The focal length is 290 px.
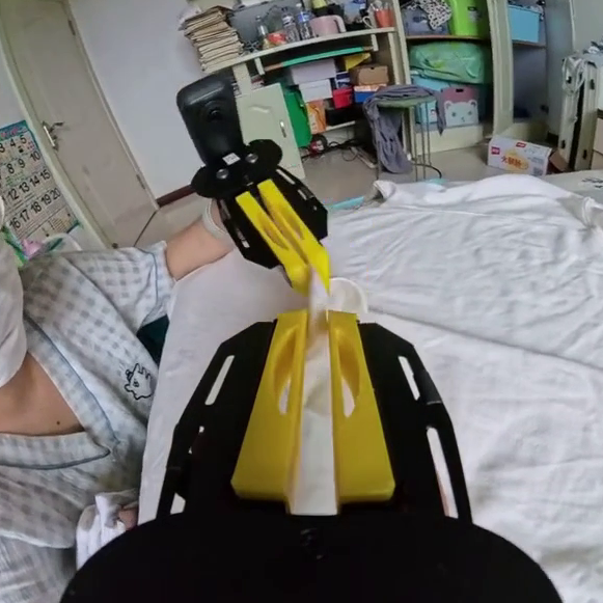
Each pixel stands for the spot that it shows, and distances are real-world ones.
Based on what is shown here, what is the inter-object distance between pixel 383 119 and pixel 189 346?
6.877 feet

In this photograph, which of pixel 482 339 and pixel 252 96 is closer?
pixel 482 339

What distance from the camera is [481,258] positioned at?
36.9cm

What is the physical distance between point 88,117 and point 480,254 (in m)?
3.324

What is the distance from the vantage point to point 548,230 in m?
0.373

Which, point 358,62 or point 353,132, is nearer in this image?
point 358,62

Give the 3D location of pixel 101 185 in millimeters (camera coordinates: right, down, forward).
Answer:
(-1842, -1082, 2242)

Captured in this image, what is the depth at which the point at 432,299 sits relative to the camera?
0.343 metres

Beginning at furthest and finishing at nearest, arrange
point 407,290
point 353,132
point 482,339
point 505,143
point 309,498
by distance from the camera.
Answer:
point 353,132 > point 505,143 > point 407,290 > point 482,339 > point 309,498

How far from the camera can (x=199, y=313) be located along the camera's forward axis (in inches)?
17.40

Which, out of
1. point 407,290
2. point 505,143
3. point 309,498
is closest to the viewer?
point 309,498

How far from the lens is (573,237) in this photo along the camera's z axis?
13.66 inches

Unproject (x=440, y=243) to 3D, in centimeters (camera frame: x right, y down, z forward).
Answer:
(21.2, -9.2, 41.5)

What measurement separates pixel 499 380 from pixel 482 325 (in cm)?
7.3

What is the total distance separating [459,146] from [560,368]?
2.711 m

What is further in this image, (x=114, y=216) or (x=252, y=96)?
(x=114, y=216)

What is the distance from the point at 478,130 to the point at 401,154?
95.8 cm

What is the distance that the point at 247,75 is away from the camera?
1.855 metres

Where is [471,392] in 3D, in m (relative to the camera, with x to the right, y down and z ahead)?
(0.166, 0.088, 0.248)

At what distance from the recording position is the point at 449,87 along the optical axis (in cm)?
194.7

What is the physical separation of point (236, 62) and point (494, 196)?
214.2 centimetres

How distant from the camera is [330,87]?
219.6cm

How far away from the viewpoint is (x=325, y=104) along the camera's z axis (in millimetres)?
2340
